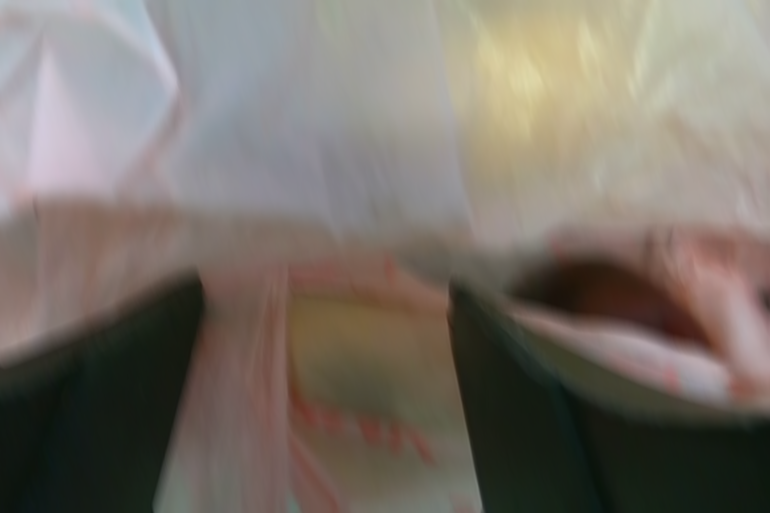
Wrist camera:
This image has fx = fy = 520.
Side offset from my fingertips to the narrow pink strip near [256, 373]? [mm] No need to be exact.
For the narrow pink strip near [256, 373]: 19 mm to the left.
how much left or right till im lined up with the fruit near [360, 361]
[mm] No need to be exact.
I'd say 11 mm to the right.
